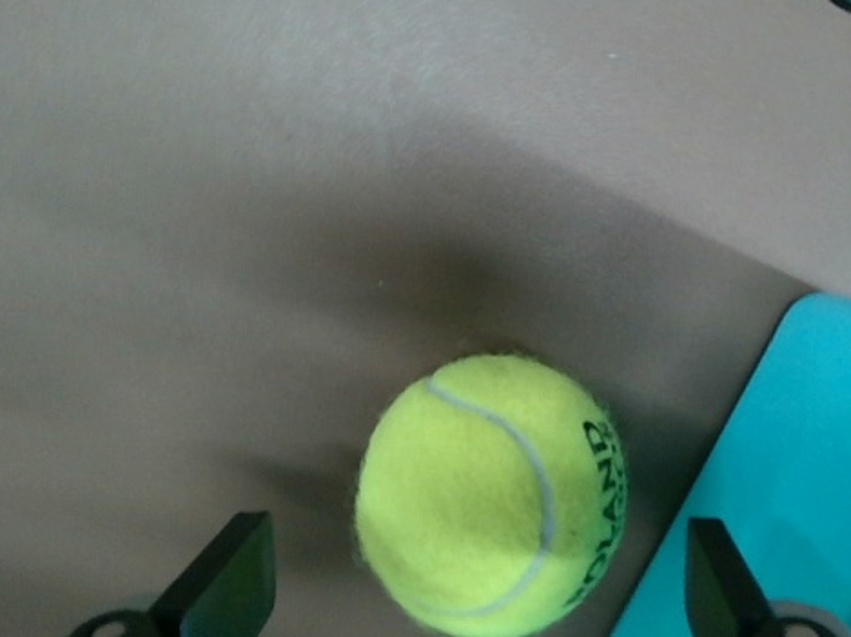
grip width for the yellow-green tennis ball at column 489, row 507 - 62 mm.
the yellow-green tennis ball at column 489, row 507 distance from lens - 147 mm.
